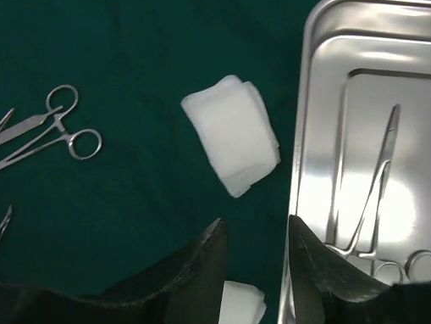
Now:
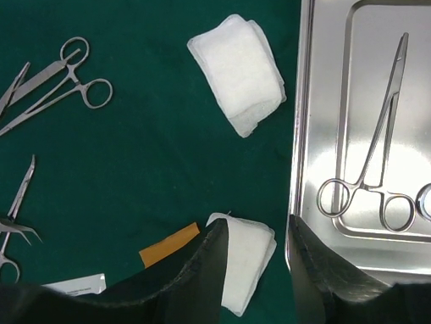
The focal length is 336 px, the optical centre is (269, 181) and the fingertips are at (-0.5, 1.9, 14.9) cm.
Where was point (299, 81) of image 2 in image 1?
[297, 138]
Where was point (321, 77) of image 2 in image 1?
[315, 139]
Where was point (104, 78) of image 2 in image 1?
[93, 129]
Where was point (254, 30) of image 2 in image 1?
[250, 92]
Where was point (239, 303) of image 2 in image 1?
out of view
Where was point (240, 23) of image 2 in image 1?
[236, 84]
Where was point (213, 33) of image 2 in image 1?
[209, 92]
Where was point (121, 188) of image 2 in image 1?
[105, 243]
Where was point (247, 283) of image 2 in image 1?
out of view
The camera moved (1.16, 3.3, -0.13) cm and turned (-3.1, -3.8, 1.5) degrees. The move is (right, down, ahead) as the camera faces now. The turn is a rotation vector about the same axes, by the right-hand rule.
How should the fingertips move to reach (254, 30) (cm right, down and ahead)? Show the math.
In image 1: (250, 92)
Lens distortion: small
Without the rotation = (250, 92) rotated by (3.1, 3.8, -1.5) degrees = (270, 73)
Parallax in y = 73 - 30 = 43 px
Pixels from centre = 73 - 181 = -108 px
Depth = (focal length · move down - pixels from centre · move ahead) / parallax = (336 · 3.3 - (-108) · (-0.13)) / 43 = (1108.8 - 14.04) / 43 = 1094.76 / 43 = 25.5 cm
Right of the camera = (x - centre x) · depth / focal length = (254 - 269) · 25.5 / 336 = -1.1 cm
Down from the camera = (y - centre y) · depth / focal length = (30 - 181) · 25.5 / 336 = -11.5 cm
Offset = (right, down, depth) - fingertips = (-1.1, -11.5, 25.5) - (-0.5, 1.9, 14.9) = (-0.6, -13.4, 10.6) cm
Would closing now pinch that exact spot? no
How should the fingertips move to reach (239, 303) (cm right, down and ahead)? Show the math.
In image 1: out of view, so can't triangulate
Depth ≈ 25.9 cm
Right of the camera = (x - centre x) · depth / focal length = (239 - 269) · 25.9 / 336 = -2.3 cm
Down from the camera = (y - centre y) · depth / focal length = (303 - 181) · 25.9 / 336 = 9.4 cm
Offset = (right, down, depth) - fingertips = (-2.3, 9.4, 25.9) - (-0.5, 1.9, 14.9) = (-1.8, 7.5, 11.0) cm
Would closing now pinch that exact spot? no
